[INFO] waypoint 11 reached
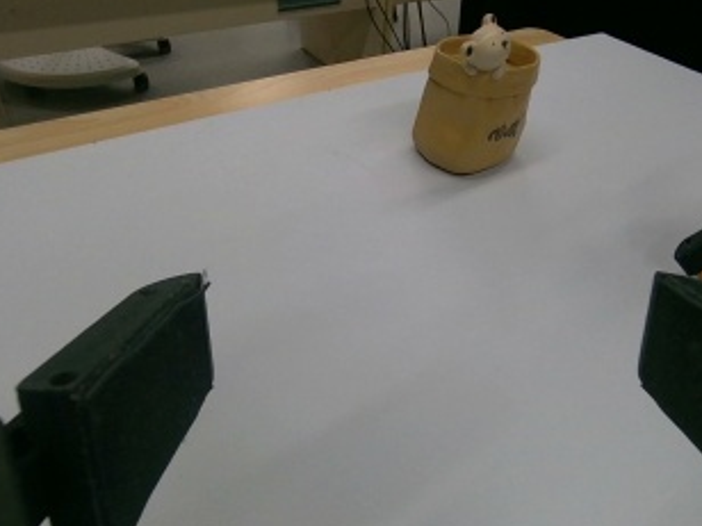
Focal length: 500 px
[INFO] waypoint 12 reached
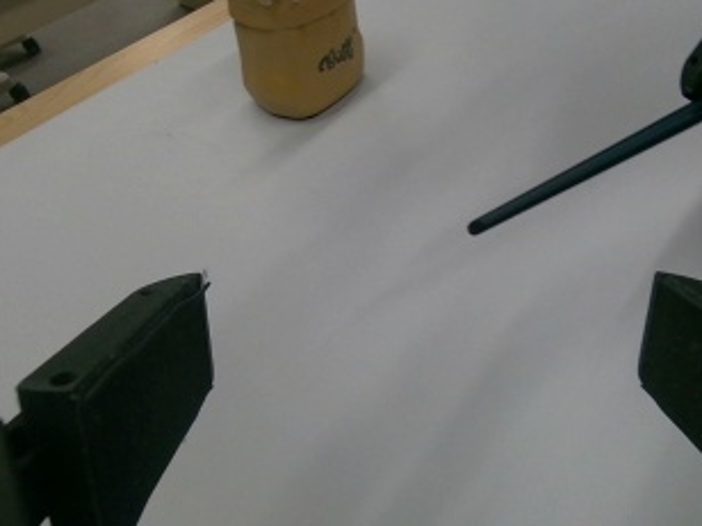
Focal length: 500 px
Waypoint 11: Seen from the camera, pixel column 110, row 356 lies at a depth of three inches.
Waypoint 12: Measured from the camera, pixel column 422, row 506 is seven inches away.
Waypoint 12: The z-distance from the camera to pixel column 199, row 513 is seven inches.
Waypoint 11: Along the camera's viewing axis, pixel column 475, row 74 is twelve inches out.
